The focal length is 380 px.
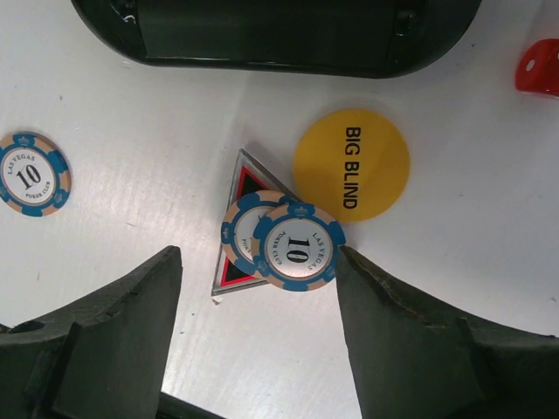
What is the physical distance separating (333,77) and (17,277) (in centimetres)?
18.8

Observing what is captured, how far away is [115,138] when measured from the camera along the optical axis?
0.541 ft

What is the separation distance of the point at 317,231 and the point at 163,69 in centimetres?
9.2

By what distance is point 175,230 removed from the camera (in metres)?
0.177

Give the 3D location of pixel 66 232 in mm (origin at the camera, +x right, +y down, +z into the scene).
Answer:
(-106, 12, 182)

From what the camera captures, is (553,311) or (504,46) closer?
(504,46)

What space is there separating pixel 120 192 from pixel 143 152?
0.077 ft

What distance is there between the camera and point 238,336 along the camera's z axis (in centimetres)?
19.2

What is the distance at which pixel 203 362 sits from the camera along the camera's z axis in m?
0.200

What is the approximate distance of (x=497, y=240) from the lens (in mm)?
166

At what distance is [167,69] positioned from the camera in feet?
0.506

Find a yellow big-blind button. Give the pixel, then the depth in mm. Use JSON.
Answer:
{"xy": [352, 164], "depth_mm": 158}

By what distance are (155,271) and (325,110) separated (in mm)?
92

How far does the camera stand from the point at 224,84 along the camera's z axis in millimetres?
154

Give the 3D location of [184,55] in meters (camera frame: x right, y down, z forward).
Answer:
(-0.035, -0.056, 0.136)

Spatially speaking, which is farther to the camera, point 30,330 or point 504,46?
point 504,46

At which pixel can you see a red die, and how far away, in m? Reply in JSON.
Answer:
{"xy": [558, 68], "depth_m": 0.129}

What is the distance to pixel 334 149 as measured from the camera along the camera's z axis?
0.157m

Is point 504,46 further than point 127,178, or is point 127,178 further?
point 127,178
